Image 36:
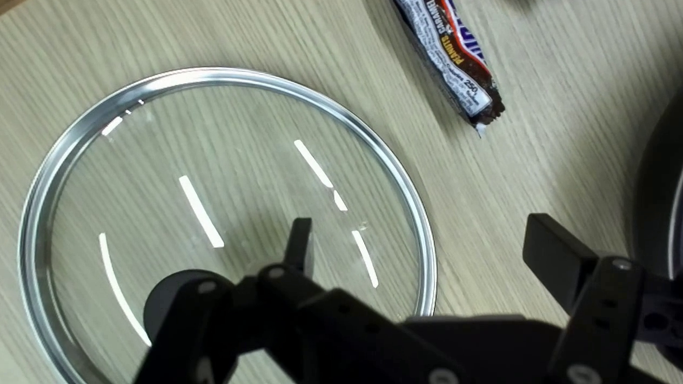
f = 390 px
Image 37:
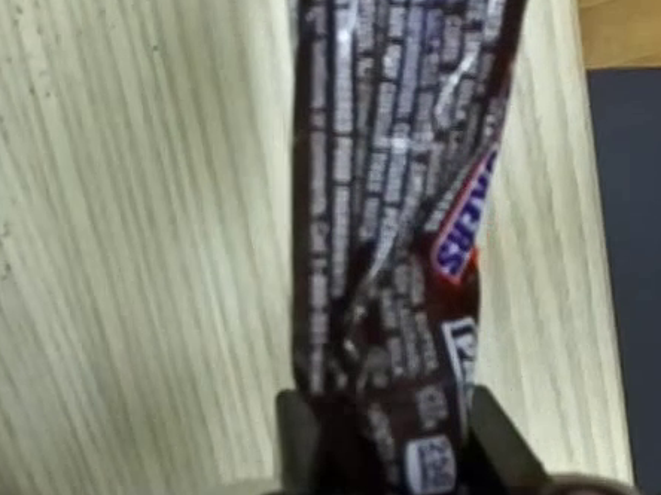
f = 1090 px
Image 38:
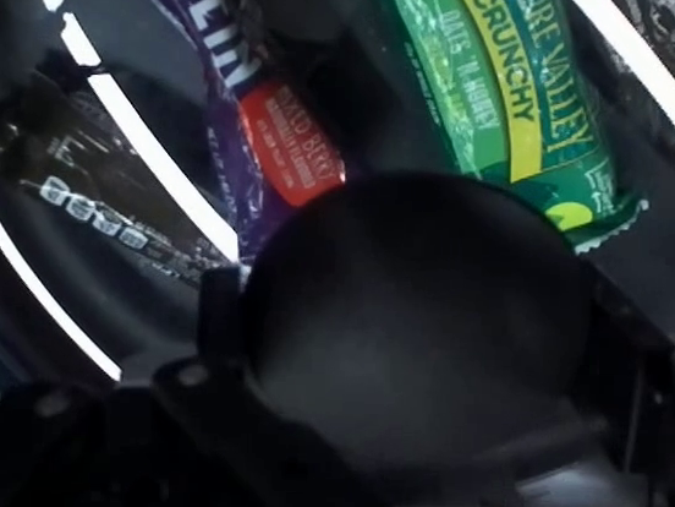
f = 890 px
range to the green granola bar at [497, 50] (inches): 8.7
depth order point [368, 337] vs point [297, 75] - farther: point [297, 75]
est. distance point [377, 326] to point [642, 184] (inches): 5.2
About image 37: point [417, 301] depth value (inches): 5.8
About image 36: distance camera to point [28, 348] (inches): 11.5
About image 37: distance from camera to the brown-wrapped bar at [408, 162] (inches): 5.6
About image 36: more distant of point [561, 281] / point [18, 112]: point [18, 112]
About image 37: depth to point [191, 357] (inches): 9.9
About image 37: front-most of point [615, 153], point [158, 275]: point [158, 275]
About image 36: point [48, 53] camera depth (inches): 10.0
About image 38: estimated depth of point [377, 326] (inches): 5.8
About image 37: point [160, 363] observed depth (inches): 9.8
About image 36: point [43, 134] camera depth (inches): 10.4
